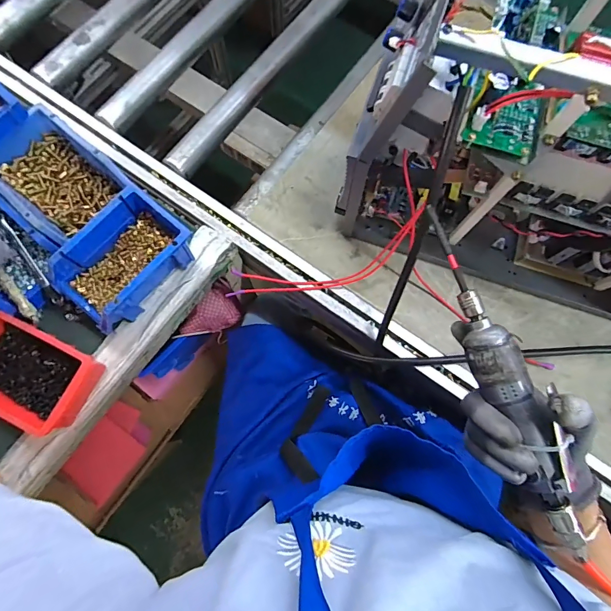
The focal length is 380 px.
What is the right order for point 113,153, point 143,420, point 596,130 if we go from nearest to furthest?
point 596,130, point 113,153, point 143,420

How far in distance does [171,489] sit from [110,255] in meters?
0.911

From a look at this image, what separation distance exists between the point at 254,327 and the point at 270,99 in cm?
127.6

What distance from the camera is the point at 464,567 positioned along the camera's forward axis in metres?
0.229

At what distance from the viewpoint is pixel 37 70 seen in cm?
65.4

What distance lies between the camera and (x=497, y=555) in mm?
251

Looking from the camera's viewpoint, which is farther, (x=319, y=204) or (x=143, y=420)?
(x=143, y=420)

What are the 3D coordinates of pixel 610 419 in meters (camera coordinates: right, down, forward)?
(0.407, 0.152, 0.507)

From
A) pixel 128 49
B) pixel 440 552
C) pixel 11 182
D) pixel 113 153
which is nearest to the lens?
pixel 440 552

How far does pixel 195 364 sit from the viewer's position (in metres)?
0.864

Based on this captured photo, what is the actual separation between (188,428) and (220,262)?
871 mm

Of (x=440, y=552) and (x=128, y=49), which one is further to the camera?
(x=128, y=49)

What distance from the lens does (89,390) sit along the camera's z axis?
1.556ft

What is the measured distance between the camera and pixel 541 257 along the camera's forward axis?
53.7 centimetres

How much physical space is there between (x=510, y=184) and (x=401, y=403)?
1.137ft

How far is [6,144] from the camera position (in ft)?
1.624

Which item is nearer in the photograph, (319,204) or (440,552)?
(440,552)

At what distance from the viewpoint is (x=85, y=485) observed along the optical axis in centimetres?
80.3

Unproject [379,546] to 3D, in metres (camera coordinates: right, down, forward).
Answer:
(0.046, 0.151, 0.237)

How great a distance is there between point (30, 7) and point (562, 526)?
1.115 metres

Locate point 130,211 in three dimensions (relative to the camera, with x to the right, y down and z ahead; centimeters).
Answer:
(-22.9, -12.3, 49.6)

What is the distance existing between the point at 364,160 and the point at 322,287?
203mm

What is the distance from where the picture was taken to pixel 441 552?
23.3 cm
